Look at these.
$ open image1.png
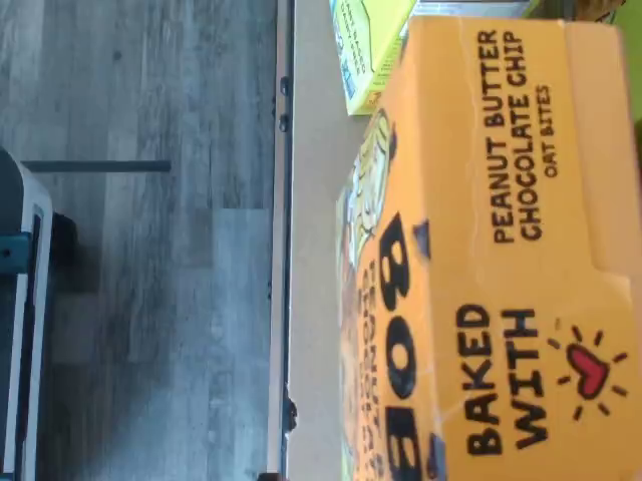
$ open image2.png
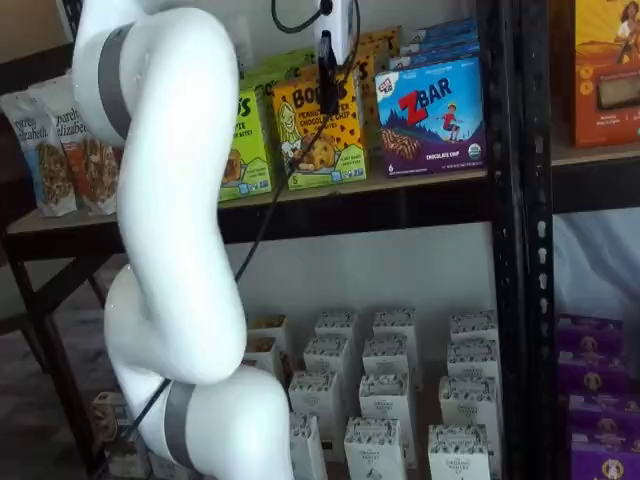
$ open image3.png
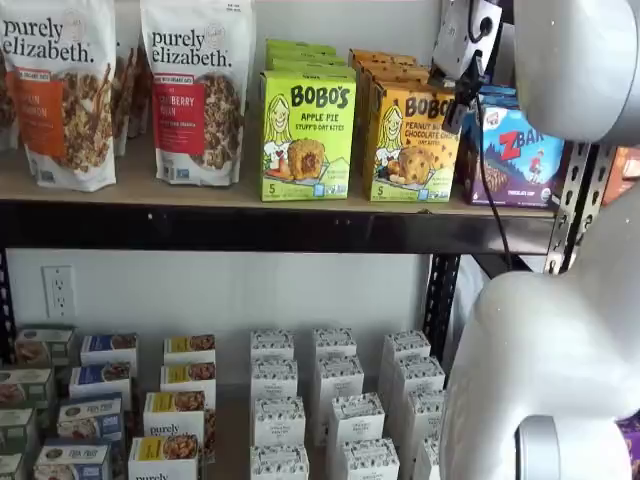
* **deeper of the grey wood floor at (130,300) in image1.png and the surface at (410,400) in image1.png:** The grey wood floor at (130,300) in image1.png
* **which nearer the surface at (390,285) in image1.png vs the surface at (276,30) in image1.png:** The surface at (390,285) in image1.png
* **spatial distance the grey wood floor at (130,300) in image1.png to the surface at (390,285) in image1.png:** 88.0 centimetres
